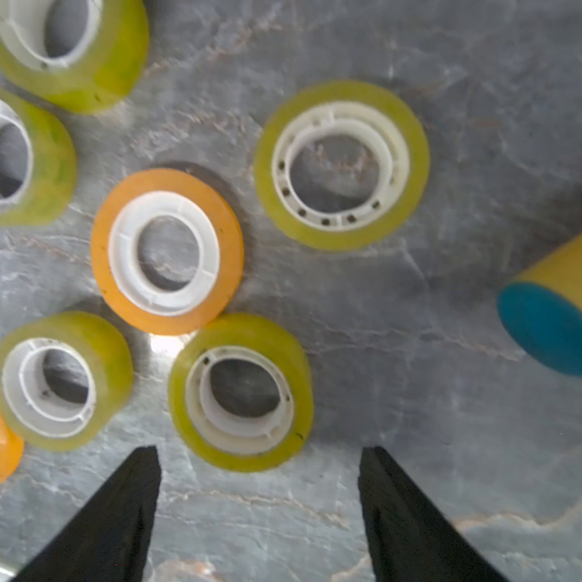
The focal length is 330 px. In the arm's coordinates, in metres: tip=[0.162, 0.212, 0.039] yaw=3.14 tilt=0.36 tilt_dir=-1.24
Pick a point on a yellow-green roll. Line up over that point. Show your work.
Yellow-green roll: pixel (242, 394)
Spot straight below the gripper: (262, 435)
Error right in the picture ≈ -0.009 m
Error up in the picture ≈ 0.007 m
Picture right, in the arm's axes = (cos(yaw), sin(yaw)) = (cos(3.14), sin(3.14)) = (-1.000, 0.002)
Picture up, in the arm's axes = (-sin(yaw), cos(yaw)) = (-0.002, -1.000)
Move = error right × picture right + error up × picture up = -0.009 × (-1.000, 0.002) + 0.007 × (-0.002, -1.000) = (0.009, -0.007) m
New position = tip + move = (0.162, 0.212) + (0.009, -0.007) = (0.171, 0.205) m
Length of the move = √(0.009² + (-0.007)²) = 0.011 m
Already lined up (within 0.02 m)? 0.011 < 0.02, so yes
